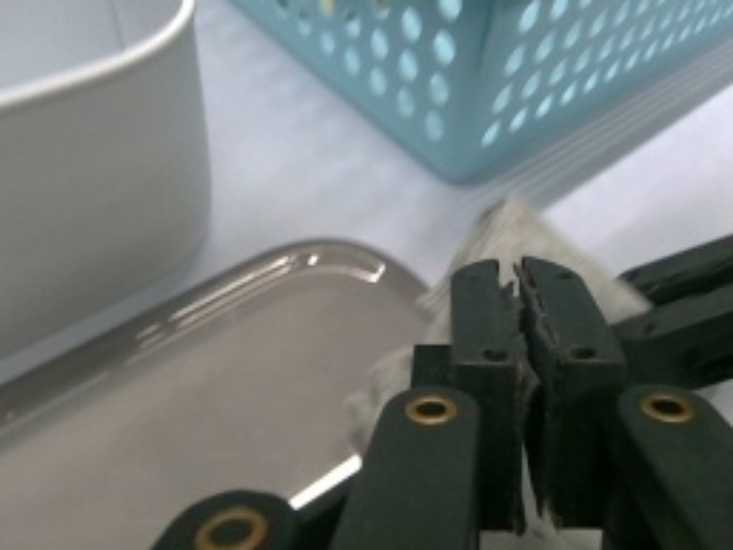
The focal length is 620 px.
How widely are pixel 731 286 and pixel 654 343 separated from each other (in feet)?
0.073

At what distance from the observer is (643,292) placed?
0.501ft

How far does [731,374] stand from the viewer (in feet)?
0.446

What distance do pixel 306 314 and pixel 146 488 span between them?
0.062m

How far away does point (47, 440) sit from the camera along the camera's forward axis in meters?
0.162

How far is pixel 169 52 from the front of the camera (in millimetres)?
141

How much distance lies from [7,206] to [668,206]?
215 millimetres

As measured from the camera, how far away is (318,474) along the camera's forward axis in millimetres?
160

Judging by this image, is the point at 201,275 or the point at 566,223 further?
the point at 566,223

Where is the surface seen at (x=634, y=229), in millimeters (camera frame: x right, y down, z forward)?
(101, -17, 222)

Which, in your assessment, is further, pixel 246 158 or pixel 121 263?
pixel 246 158

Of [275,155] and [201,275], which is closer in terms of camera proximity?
[201,275]

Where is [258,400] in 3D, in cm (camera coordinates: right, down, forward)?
(-2.9, 3.4, 17.2)

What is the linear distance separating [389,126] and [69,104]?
12.9 centimetres

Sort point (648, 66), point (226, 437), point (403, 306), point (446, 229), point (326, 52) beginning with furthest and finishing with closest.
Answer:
1. point (648, 66)
2. point (326, 52)
3. point (446, 229)
4. point (403, 306)
5. point (226, 437)

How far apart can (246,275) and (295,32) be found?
0.117 meters

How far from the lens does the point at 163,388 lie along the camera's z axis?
0.566 feet

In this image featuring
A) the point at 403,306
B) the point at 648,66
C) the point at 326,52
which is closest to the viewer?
the point at 403,306

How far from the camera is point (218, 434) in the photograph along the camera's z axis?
165 mm

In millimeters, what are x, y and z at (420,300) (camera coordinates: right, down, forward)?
(16, 8, 185)

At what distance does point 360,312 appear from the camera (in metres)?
0.190

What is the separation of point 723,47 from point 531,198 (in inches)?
6.92

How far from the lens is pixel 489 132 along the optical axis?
21.3 centimetres
